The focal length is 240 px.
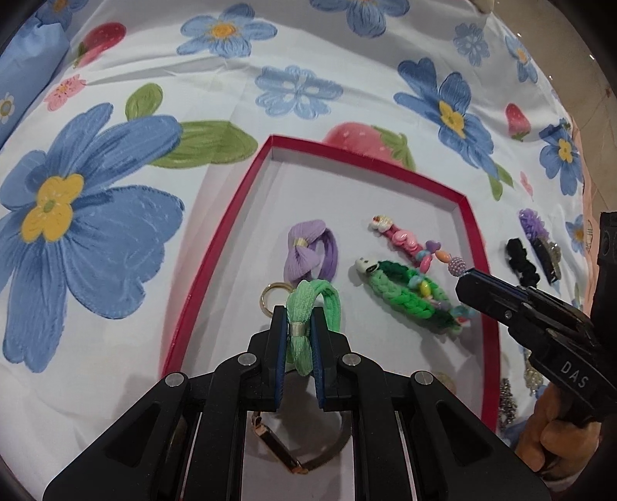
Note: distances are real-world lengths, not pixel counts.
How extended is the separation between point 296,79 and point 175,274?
278 mm

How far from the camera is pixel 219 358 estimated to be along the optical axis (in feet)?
0.400

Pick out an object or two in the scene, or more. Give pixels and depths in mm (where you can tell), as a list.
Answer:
- flowered bedsheet (96, 231): 131 mm
- purple hair clip (536, 231)
- green braided bracelet (405, 297)
- bangle (285, 455)
- light green hair tie (308, 304)
- pink charm clip (400, 237): 179 mm

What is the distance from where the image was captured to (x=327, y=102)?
260 millimetres

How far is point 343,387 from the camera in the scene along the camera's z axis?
69 mm

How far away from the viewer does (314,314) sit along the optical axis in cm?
11.1

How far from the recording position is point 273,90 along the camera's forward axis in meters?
0.250

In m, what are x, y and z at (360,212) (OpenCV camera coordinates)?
(0.055, -0.036, 0.199)

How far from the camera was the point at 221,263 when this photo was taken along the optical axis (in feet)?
0.485

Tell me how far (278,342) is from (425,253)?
14.2 cm

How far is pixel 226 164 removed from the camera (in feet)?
0.624

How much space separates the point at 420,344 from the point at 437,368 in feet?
0.081

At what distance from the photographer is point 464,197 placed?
0.204 m

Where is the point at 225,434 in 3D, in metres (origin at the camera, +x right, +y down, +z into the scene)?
(-0.018, 0.046, 0.046)

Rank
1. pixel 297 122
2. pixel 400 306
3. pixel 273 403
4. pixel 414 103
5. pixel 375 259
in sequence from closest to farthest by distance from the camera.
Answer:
1. pixel 273 403
2. pixel 400 306
3. pixel 375 259
4. pixel 297 122
5. pixel 414 103

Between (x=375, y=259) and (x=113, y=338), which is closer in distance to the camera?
(x=113, y=338)

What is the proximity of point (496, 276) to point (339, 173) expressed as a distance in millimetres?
214

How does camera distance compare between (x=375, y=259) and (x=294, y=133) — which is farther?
(x=294, y=133)
